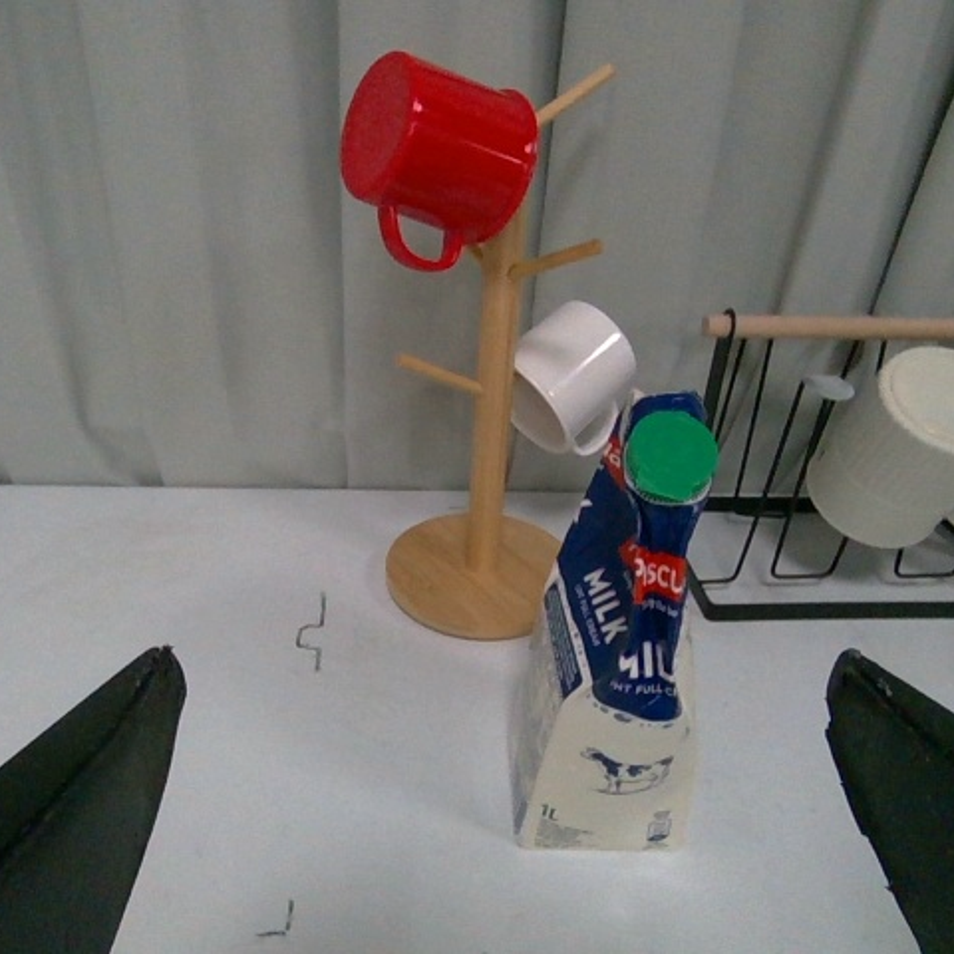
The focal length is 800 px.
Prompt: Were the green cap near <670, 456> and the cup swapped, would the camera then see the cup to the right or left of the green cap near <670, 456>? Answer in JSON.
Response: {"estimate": "right"}

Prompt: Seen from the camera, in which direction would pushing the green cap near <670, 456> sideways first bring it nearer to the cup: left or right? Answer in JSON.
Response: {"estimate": "left"}

